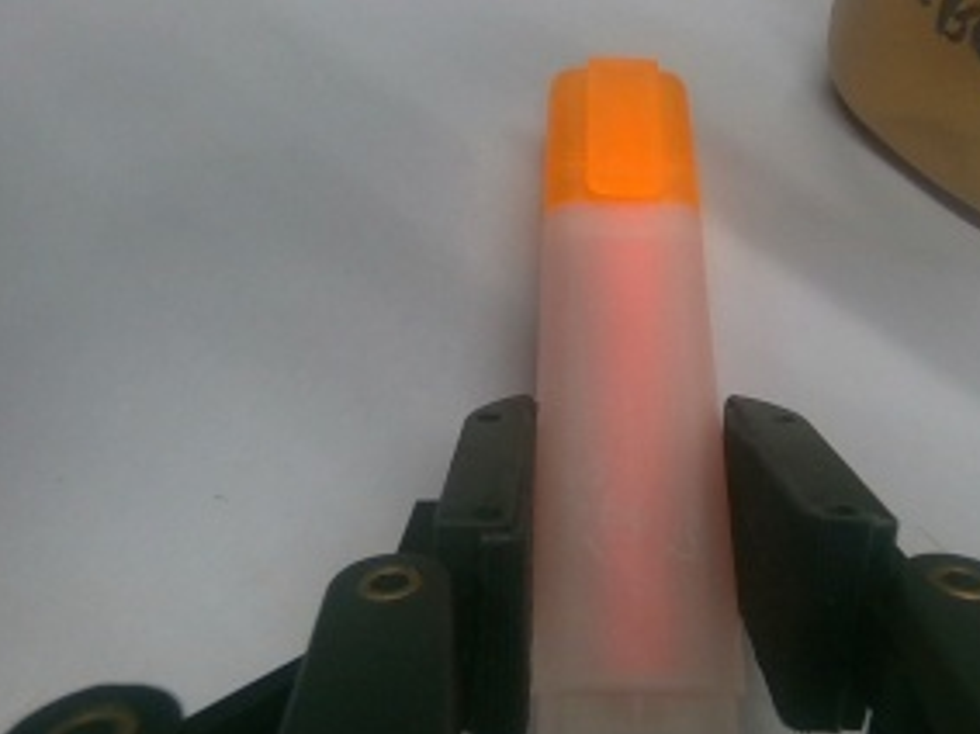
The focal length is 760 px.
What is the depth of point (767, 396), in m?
0.122
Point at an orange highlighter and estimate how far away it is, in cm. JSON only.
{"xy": [635, 628], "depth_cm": 7.5}
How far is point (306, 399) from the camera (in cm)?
12.1
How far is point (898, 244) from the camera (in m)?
0.138
